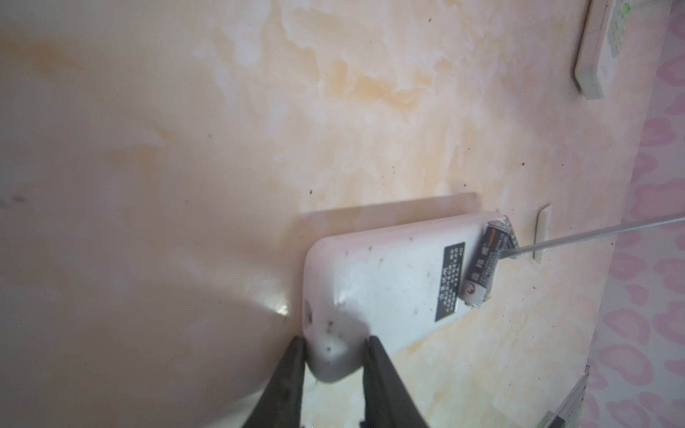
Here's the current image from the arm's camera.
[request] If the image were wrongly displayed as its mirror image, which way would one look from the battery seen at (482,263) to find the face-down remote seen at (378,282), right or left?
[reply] right
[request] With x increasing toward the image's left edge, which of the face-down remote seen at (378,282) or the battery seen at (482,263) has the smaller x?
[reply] the battery
